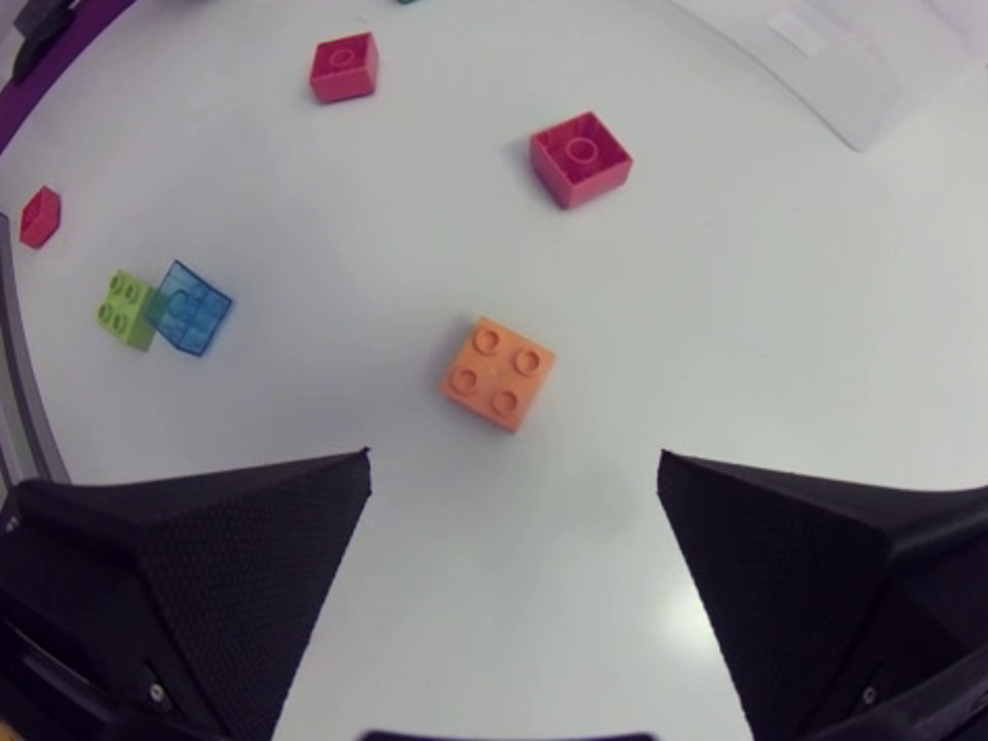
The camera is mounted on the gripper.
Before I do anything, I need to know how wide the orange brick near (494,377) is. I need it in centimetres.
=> 3.1 centimetres.
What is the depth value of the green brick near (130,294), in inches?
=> 6.9 inches.
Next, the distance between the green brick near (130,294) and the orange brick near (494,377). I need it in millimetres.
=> 187 millimetres.
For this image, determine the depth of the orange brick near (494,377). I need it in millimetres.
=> 166 millimetres.
